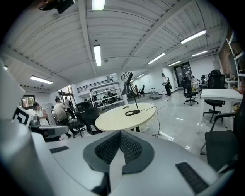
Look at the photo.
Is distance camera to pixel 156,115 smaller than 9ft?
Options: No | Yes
Yes
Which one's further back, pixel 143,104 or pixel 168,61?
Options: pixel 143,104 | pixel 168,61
pixel 168,61
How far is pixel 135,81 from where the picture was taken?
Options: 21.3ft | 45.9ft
21.3ft
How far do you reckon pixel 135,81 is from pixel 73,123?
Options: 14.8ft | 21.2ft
21.2ft
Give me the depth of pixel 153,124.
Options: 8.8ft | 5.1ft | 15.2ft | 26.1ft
5.1ft
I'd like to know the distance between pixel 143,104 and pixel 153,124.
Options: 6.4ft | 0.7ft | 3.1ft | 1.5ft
3.1ft
